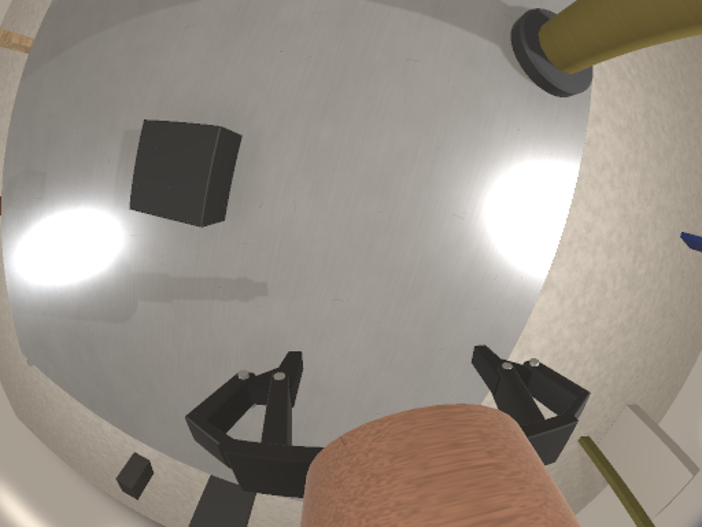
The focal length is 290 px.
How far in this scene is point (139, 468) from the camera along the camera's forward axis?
4.950 ft

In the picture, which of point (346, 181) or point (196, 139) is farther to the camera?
point (346, 181)

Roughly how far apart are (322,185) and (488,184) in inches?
5.27

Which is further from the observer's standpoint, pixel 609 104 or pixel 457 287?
pixel 609 104

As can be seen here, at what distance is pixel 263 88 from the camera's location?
0.634ft

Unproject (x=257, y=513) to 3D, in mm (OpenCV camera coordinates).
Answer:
(-827, 2203, 1769)

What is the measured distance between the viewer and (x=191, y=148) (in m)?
0.167

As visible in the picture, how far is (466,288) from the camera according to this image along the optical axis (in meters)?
0.234

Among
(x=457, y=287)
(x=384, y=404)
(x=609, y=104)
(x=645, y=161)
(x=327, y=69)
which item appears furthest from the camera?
(x=645, y=161)

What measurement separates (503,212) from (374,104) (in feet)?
0.447

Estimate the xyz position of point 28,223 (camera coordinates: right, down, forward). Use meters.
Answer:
(-0.456, -0.057, 0.218)

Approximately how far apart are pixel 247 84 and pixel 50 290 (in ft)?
1.259

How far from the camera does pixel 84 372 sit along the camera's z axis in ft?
0.899

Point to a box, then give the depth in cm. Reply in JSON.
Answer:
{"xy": [184, 172], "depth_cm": 17.1}

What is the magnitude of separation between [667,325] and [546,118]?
9.029ft

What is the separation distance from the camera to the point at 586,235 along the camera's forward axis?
114.1 cm

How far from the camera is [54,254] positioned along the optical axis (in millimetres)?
229

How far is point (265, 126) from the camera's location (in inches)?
7.94
